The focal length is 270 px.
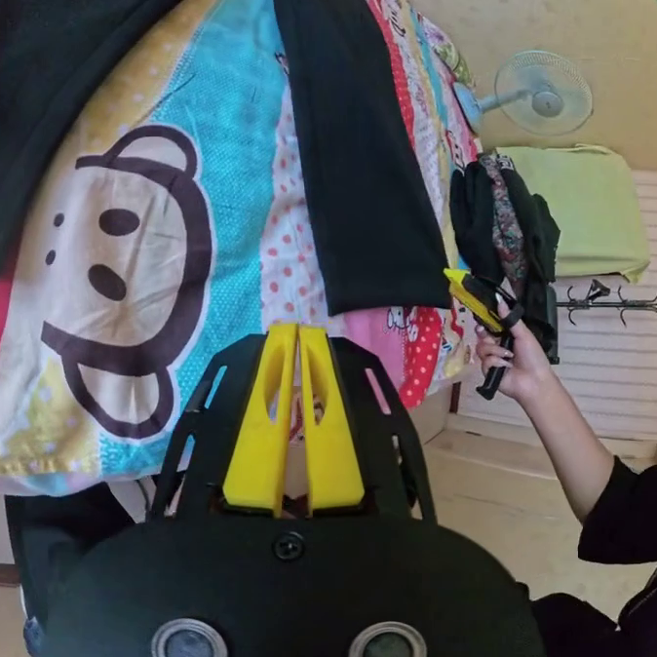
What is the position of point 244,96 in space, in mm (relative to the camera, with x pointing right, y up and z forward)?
(-64, 191, 172)

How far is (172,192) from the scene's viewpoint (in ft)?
0.45

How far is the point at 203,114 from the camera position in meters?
0.15

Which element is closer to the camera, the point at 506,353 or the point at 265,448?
the point at 265,448

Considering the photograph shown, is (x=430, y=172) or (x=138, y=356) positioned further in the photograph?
(x=430, y=172)

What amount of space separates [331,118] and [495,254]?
502 mm

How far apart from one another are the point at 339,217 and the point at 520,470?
1.79 m

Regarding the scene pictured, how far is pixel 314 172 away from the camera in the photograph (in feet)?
0.76

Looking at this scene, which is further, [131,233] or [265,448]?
[131,233]

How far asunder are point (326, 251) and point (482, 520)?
1314mm

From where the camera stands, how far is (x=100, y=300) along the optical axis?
10.8cm

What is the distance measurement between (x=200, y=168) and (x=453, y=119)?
95.3 centimetres

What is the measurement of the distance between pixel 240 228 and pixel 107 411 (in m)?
0.14

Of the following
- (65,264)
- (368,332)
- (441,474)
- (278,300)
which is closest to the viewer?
(65,264)

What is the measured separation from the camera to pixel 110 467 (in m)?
0.11

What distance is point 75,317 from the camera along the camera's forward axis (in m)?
0.10

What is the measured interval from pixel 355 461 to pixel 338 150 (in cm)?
28.8

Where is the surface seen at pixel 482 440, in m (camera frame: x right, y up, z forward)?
(1.286, -0.902, 1.990)

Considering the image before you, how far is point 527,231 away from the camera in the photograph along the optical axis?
48.4 cm

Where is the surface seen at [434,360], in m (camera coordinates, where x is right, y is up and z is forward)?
(0.147, -0.043, 0.367)

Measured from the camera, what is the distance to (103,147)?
10.4 cm

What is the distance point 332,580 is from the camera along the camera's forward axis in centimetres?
3.9

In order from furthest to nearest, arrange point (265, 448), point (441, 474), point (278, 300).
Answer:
point (441, 474) → point (278, 300) → point (265, 448)
